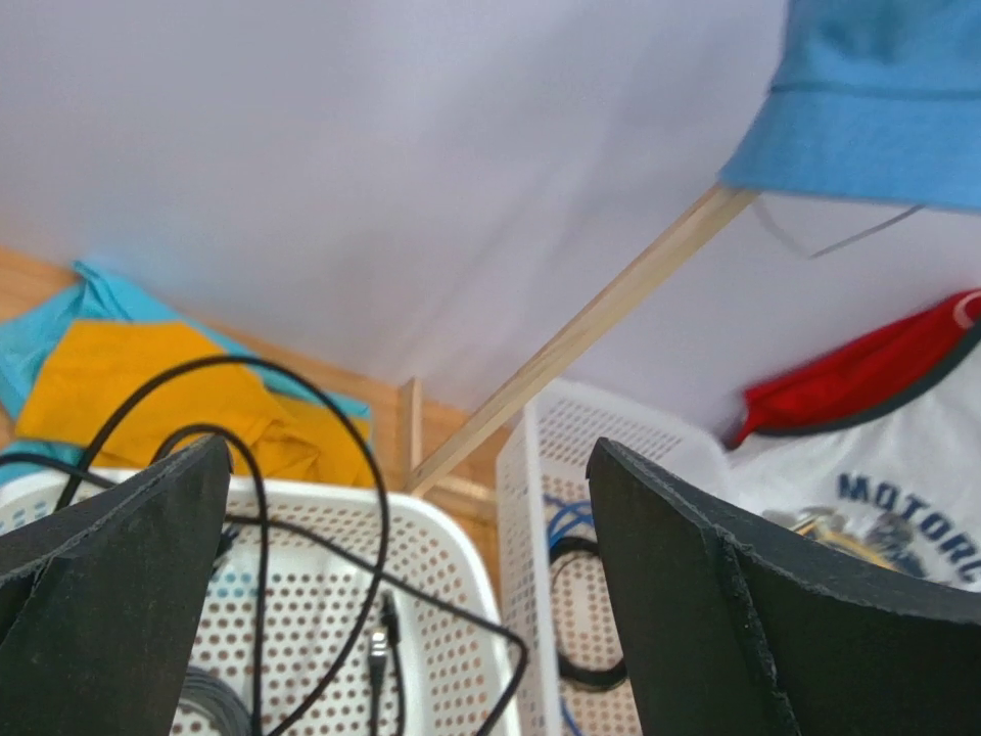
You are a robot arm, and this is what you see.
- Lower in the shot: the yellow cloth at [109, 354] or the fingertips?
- The fingertips
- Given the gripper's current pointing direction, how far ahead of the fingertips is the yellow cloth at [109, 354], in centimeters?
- Around 25.7 centimeters
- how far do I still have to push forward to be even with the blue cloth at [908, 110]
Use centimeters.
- Around 20.0 centimeters
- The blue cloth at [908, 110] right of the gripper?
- Yep
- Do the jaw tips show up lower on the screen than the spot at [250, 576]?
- Nope
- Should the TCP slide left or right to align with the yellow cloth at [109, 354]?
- Left
